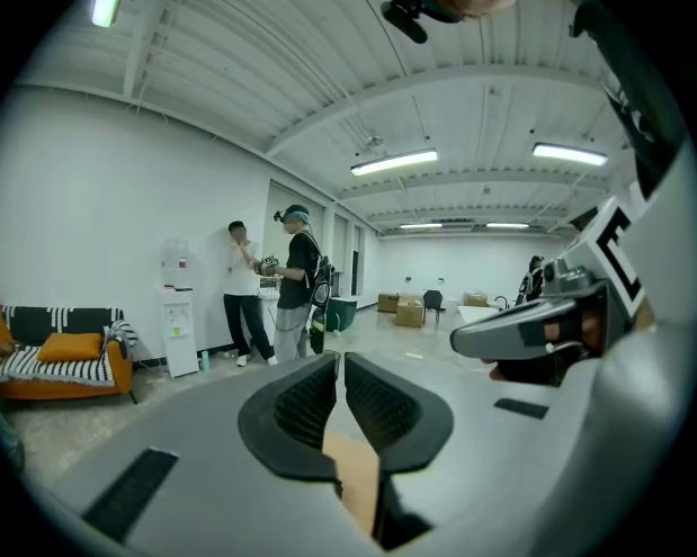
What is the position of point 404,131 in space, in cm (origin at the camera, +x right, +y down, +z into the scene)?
(68.5, -173.9, 157.3)

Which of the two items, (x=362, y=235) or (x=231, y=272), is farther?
(x=362, y=235)

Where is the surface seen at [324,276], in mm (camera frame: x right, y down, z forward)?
(-172, -16, 1224)

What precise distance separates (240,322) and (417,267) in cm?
479.3

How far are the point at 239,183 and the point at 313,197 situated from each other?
1.496m

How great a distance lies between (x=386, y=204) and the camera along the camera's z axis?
3850 millimetres

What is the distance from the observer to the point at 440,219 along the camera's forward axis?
4.294 meters

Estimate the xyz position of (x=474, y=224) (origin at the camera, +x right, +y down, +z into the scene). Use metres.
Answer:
(3.589, -1.512, 4.090)

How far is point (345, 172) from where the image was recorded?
8.564 feet

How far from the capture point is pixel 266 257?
229.0cm

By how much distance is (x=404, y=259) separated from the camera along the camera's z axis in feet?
16.953

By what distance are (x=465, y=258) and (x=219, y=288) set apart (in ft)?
18.526

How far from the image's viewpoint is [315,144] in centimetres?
188.9

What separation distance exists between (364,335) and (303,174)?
2.848m

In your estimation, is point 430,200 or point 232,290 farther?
point 430,200

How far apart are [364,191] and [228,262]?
103.48 inches

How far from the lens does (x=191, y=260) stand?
4.385 feet

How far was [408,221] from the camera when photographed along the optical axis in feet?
14.473

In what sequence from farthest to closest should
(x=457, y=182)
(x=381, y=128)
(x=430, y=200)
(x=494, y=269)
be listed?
(x=494, y=269) > (x=430, y=200) > (x=457, y=182) > (x=381, y=128)

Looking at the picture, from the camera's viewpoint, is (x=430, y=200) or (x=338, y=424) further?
(x=430, y=200)

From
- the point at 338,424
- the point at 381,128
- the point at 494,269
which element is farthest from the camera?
the point at 494,269

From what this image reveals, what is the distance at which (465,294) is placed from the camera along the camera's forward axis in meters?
4.434

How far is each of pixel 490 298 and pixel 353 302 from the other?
13.454 feet
